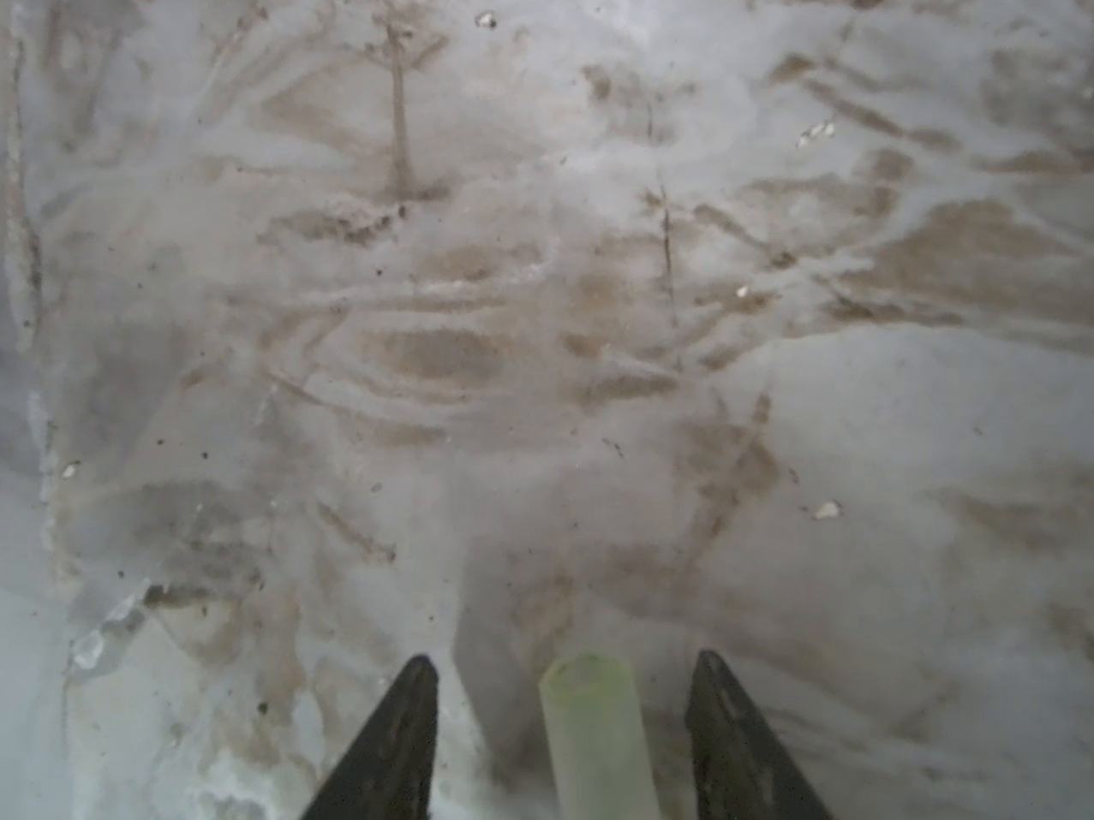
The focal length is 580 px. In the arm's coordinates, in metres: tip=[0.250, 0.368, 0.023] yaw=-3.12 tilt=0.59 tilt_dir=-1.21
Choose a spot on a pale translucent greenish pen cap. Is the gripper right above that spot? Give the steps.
Pale translucent greenish pen cap: at (600, 745)
Where the gripper would land: (573, 673)
Gap right in the picture ≈ 0.005 m
Gap up in the picture ≈ -0.011 m
Picture right, in the arm's axes = (cos(yaw), sin(yaw)) = (cos(-3.12), sin(-3.12)) = (-1.000, -0.022)
Picture up, in the arm's axes = (-sin(yaw), cos(yaw)) = (0.022, -1.000)
Move = gap right * picture right + gap up * picture up = 0.005 * (-1.000, -0.022) + (-0.011) * (0.022, -1.000) = (-0.005, 0.011) m
Target = tip + move = (0.250, 0.368) + (-0.005, 0.011) = (0.245, 0.379) m
Length of the move = sqrt((-0.005)^2 + 0.011^2) = 0.012 m
Lined up (within 0.02 m)? 0.012 < 0.02, so yes
